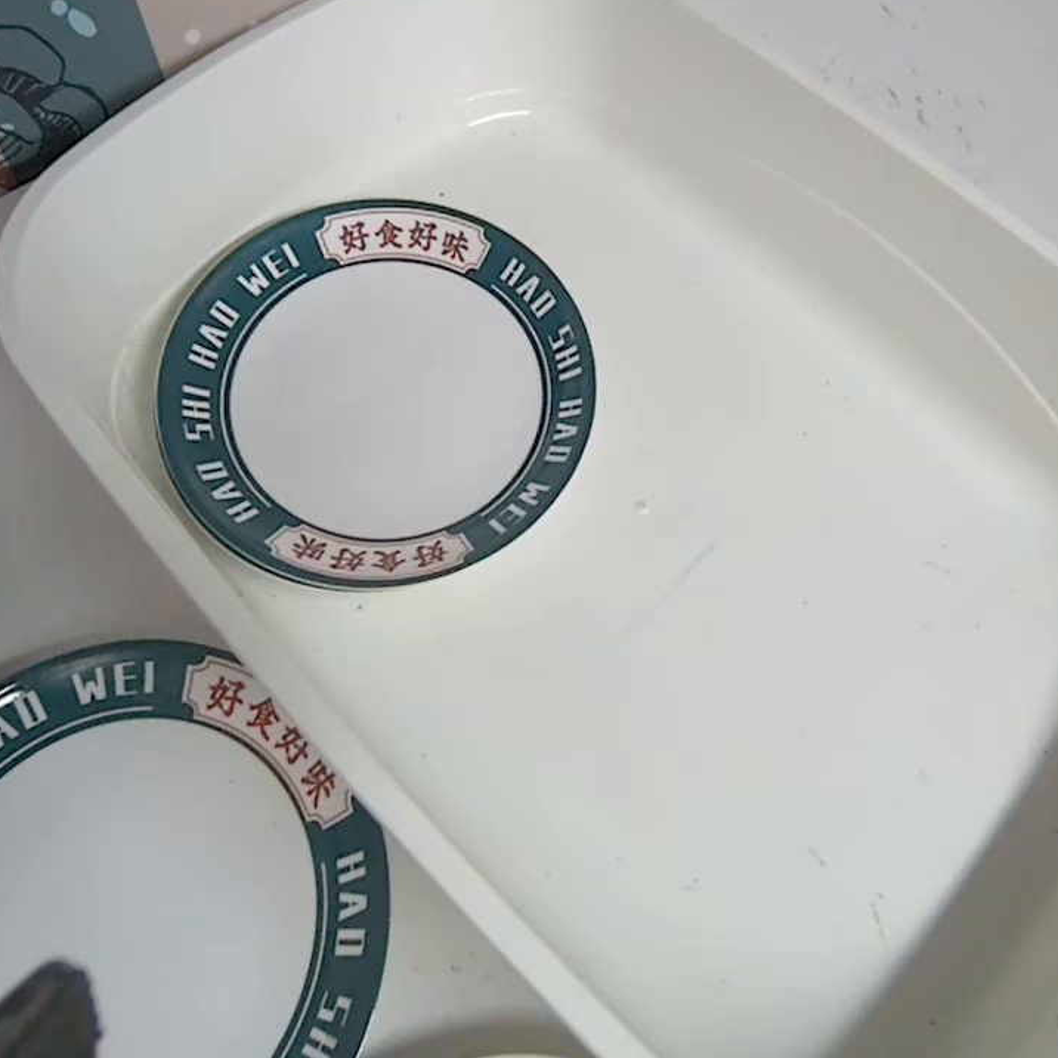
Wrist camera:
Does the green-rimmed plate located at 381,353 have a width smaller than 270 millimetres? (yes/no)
Yes
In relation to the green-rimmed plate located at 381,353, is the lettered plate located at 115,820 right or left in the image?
left
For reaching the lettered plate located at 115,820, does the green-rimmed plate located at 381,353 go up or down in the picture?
down
